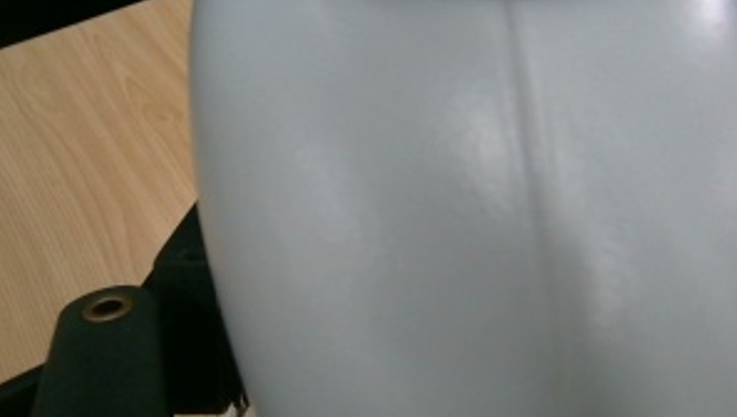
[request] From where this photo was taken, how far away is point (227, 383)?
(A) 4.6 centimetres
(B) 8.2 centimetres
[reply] B
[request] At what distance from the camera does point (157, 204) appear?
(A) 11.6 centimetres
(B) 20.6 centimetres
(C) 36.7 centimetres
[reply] C
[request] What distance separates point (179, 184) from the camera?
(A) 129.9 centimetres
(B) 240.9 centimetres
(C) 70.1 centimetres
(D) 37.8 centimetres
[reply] D
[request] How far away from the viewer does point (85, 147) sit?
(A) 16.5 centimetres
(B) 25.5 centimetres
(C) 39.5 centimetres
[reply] C
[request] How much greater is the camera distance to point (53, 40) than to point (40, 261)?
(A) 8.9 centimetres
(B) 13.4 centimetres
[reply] B
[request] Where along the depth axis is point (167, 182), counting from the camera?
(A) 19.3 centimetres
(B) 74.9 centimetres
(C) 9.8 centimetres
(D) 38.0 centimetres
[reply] D
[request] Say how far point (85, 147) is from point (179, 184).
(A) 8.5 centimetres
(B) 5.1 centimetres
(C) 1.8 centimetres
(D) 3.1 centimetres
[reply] A
